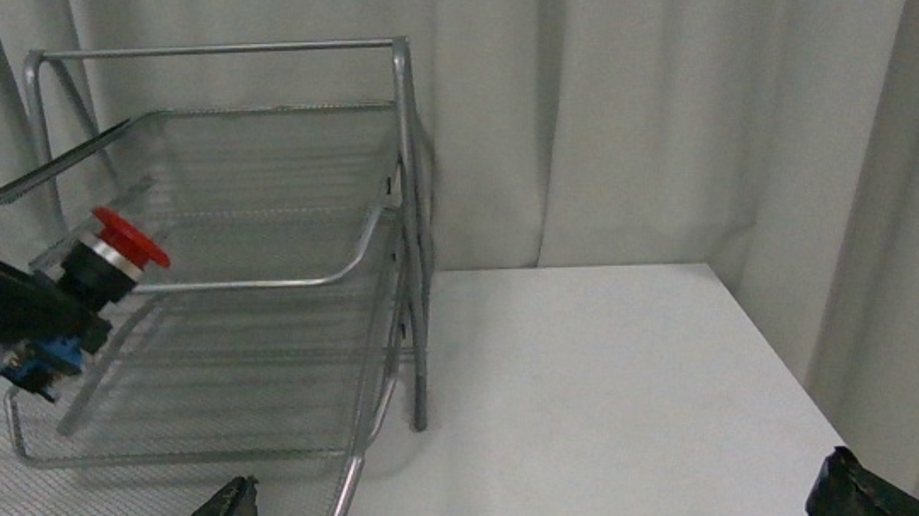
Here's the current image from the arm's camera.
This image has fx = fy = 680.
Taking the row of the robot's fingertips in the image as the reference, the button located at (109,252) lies above it.
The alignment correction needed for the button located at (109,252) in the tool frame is 14.2 cm left and 3.7 cm down.
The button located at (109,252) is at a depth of 26.5 cm.
